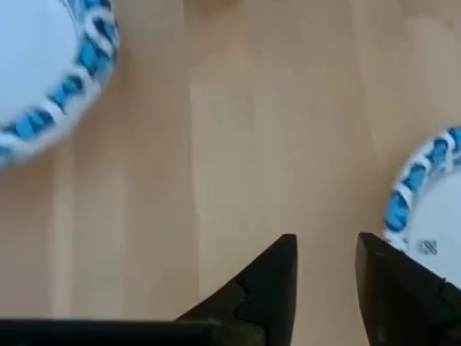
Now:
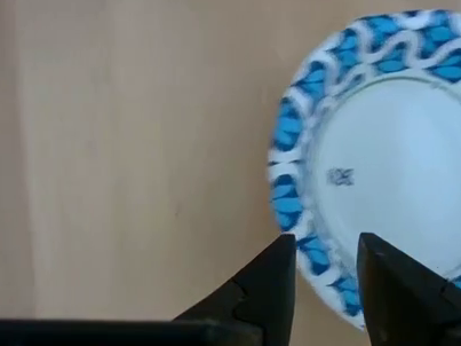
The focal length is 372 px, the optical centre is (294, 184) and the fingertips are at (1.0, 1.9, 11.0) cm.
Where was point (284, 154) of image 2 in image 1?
[395, 234]
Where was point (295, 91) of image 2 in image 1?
[401, 186]
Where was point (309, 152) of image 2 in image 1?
[409, 230]
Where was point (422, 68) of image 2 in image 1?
out of view
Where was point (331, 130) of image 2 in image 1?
[420, 210]
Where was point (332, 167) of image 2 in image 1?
[420, 240]
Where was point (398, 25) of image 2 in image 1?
out of view
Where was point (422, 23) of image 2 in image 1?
out of view
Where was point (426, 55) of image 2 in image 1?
out of view
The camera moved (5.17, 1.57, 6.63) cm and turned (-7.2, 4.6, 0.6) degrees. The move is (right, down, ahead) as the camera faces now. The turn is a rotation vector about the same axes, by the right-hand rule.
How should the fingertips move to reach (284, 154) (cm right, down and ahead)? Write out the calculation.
In image 1: (395, 234)
Lens distortion: small
With the camera's turn undone = (395, 234) rotated by (7.2, -4.6, -0.6) degrees = (363, 186)
Shift in x = 363 − 284 = 79 px
Pixels from centre = 363 − 294 = 69 px
Depth = (focal length × move right − pixels from centre × move ahead) / shift = (372 × 5.17 − 69 × 6.63) / 79 = (1923.24 − 457.47) / 79 = 1465.77 / 79 = 18.6 cm
Right of the camera = (x − centre x) × depth / focal length = (284 − 294) × 18.6 / 372 = -0.5 cm
Down from the camera = (y − centre y) × depth / focal length = (154 − 184) × 18.6 / 372 = -1.5 cm
From the fingertips = (right, down, depth) − fingertips = (-0.5, -1.5, 18.6) − (1.0, 1.9, 11.0) = (-1.5, -3.4, 7.6) cm
Between the fingers? no
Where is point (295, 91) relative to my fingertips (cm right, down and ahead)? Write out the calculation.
In image 1: (401, 186)
Lens distortion: small
With the camera's turn undone = (401, 186) rotated by (7.2, -4.6, -0.6) degrees = (370, 138)
Shift in x = 370 − 295 = 75 px
Pixels from centre = 370 − 294 = 76 px
Depth = (focal length × move right − pixels from centre × move ahead) / shift = (372 × 5.17 − 76 × 6.63) / 75 = (1923.24 − 503.88) / 75 = 1419.36 / 75 = 18.9 cm
Right of the camera = (x − centre x) × depth / focal length = (295 − 294) × 18.9 / 372 = 0.1 cm
Down from the camera = (y − centre y) × depth / focal length = (91 − 184) × 18.9 / 372 = -4.7 cm
From the fingertips = (right, down, depth) − fingertips = (0.1, -4.7, 18.9) − (1.0, 1.9, 11.0) = (-0.9, -6.6, 7.9) cm
Between the fingers? no
